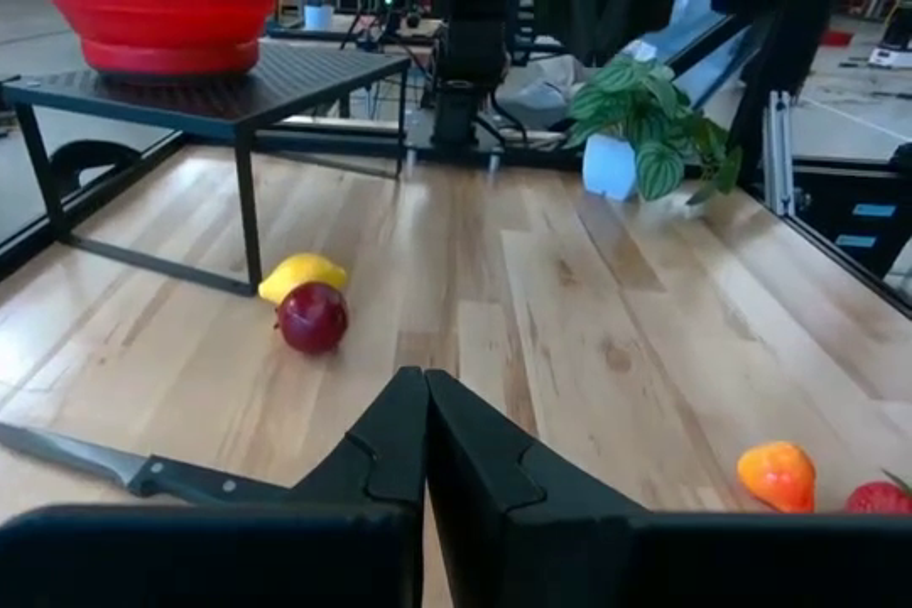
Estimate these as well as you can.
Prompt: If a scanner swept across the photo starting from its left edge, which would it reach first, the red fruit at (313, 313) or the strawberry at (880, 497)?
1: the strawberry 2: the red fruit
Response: 2

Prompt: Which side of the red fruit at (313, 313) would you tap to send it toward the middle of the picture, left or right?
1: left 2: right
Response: 1

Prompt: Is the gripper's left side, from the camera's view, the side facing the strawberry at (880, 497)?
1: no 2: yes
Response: 1

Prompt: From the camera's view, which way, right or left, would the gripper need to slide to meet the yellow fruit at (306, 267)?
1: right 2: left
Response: 2

